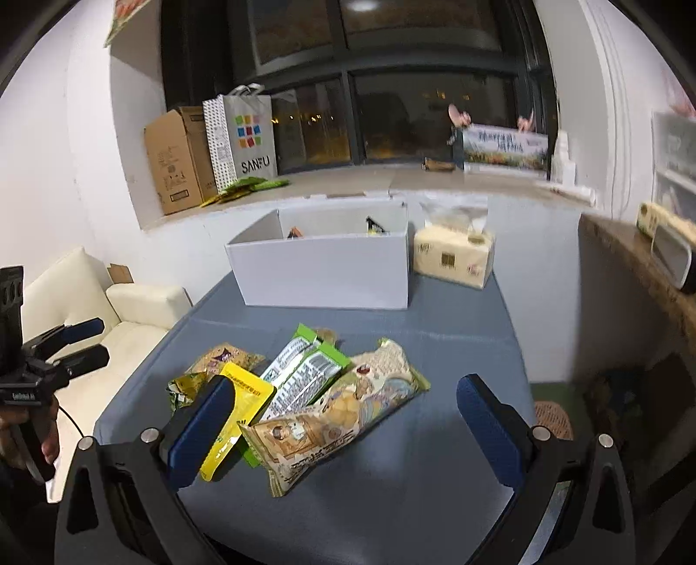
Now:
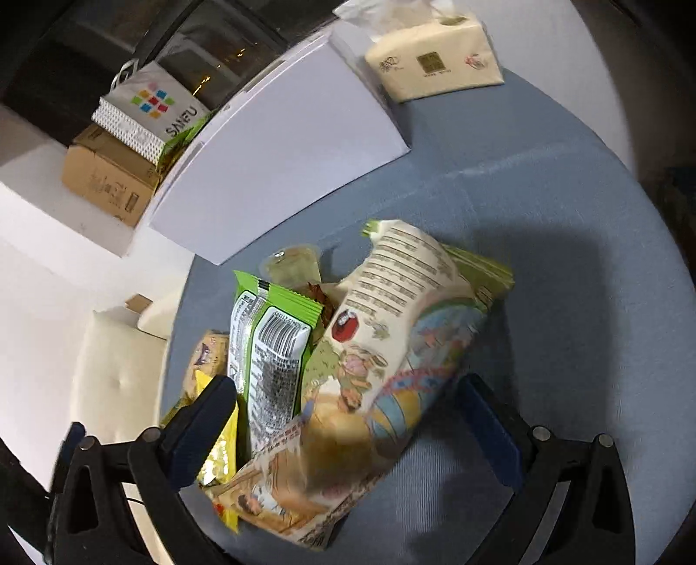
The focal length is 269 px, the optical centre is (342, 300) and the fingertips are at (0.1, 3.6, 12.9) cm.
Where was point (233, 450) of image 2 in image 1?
[251, 414]
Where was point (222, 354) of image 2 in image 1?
[244, 362]
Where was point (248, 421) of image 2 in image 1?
[272, 401]
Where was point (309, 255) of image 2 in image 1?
[334, 338]
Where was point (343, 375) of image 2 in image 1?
[358, 385]
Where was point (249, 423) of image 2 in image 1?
[271, 403]
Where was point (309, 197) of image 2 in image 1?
[330, 301]
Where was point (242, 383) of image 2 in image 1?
[280, 380]
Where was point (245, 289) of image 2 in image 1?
[302, 336]
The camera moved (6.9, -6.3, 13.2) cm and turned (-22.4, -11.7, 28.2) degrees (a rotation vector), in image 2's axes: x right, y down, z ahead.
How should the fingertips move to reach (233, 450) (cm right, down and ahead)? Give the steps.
Same point in image 1: (251, 414)
Lens distortion: noticeable, but triangulation still works here
Without the rotation = (251, 414) rotated by (22.4, 11.7, -28.2) degrees = (346, 317)
Parallax in y = 317 − 450 = -133 px
Pixels from centre = 317 − 300 = 17 px
Depth = (focal length × move down − pixels from centre × move ahead) / parallax = (269 × (-6.3) − 17 × 13.2) / (-133) = (-1694.7 − 224.4) / (-133) = -1919.1 / (-133) = 14.4 cm
Right of the camera ≈ -7.1 cm
Down from the camera ≈ 9.7 cm
From the fingertips = (right, down, depth) − fingertips = (-7.1, 9.7, 14.4) − (0.1, 3.6, 12.9) = (-7.2, 6.1, 1.5) cm
Between the fingers? no
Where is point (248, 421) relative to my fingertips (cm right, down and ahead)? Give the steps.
Same point in image 1: (272, 401)
Lens distortion: noticeable, but triangulation still works here
Without the rotation = (272, 401) rotated by (22.4, 11.7, -28.2) degrees = (356, 300)
Parallax in y = 300 − 421 = -121 px
Pixels from centre = 300 − 300 = 0 px
Depth = (focal length × move down − pixels from centre × move ahead) / parallax = (269 × (-6.3) − 0 × 13.2) / (-121) = (-1694.7 − 0) / (-121) = -1694.7 / (-121) = 14.0 cm
Right of the camera ≈ -5.6 cm
Down from the camera ≈ 7.2 cm
From the fingertips = (right, down, depth) − fingertips = (-5.6, 7.2, 14.0) − (0.1, 3.6, 12.9) = (-5.7, 3.6, 1.1) cm
Between the fingers? no
